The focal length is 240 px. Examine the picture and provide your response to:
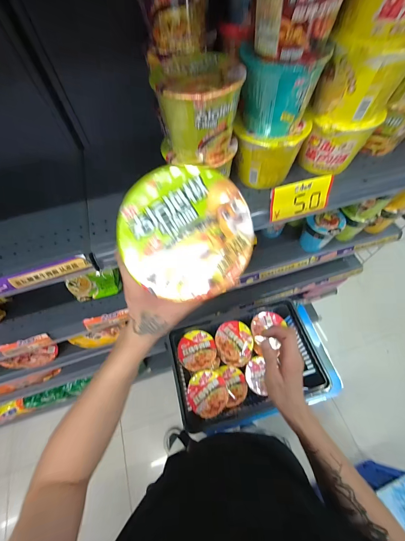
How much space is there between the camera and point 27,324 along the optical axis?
0.71m

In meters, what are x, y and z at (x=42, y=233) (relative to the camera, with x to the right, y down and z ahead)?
(-0.319, -0.073, 0.475)

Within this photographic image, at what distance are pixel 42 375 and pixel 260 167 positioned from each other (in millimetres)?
1194

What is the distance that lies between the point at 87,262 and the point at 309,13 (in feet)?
1.57

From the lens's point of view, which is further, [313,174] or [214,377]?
[214,377]

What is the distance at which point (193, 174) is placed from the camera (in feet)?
0.78

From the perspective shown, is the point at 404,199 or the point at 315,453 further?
the point at 404,199

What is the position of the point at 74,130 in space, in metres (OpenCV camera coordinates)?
(-0.303, -0.331, 0.564)

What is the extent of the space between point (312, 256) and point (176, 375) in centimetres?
58.1

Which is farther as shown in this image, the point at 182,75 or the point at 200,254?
the point at 182,75

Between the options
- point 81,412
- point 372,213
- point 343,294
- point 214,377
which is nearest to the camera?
point 81,412

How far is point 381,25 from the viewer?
31.8 cm

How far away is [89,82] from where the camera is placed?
49.8 cm

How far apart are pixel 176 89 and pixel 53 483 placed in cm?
51.3

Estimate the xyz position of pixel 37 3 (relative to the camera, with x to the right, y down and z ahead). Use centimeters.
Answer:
(-27.3, -44.1, 39.4)

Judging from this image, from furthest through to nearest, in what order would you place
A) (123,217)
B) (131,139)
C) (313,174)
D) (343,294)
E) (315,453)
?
(343,294) → (131,139) → (313,174) → (315,453) → (123,217)

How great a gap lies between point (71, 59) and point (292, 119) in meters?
0.44

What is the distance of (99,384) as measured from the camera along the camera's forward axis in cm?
31.7

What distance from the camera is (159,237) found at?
23.8cm

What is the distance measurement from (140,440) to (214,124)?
1.53m

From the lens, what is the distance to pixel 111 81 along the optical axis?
1.663 feet

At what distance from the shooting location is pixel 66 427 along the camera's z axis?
31.6 centimetres

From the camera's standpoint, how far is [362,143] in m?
0.47
